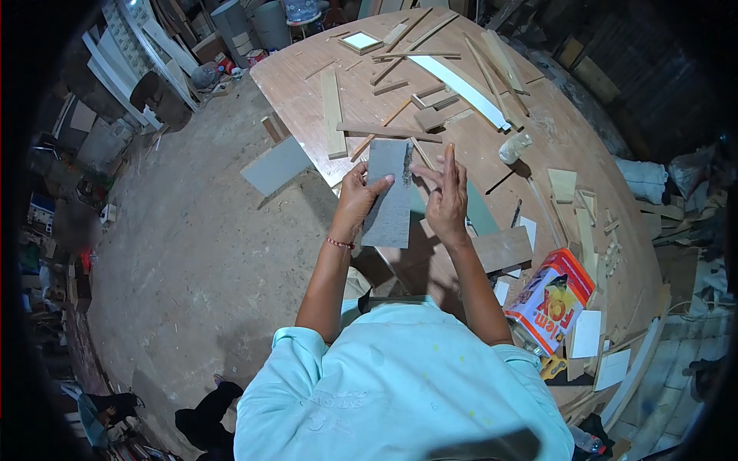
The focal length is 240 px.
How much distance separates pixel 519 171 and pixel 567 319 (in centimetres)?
47.7

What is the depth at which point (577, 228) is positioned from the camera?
621mm

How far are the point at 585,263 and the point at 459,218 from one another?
0.65 meters

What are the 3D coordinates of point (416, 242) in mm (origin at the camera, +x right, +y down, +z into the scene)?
(88, 9, 595)

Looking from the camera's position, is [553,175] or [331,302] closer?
[331,302]

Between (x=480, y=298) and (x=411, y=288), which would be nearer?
(x=480, y=298)

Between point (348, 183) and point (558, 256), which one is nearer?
point (348, 183)

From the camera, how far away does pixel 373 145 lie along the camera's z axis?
36.6 cm

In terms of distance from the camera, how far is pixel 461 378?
229 mm

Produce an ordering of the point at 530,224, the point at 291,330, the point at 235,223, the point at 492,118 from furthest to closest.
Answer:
the point at 235,223, the point at 492,118, the point at 530,224, the point at 291,330

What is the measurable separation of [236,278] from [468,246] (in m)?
1.44

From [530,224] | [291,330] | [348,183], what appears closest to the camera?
[291,330]

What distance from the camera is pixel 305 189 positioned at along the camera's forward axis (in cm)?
142.5

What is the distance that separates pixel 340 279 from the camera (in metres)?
0.36

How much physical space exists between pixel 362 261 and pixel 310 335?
3.559ft

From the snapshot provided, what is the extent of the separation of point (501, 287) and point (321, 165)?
0.60 metres

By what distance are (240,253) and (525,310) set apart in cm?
152.7

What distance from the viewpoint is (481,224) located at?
0.60 m

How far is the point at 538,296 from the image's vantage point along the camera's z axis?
464 millimetres

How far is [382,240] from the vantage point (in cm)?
35.2

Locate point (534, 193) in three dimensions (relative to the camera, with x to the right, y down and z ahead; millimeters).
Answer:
(488, -144, 632)

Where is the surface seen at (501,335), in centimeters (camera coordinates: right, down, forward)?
(19.9, 16.2, 33.6)

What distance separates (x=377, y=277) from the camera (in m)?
1.35
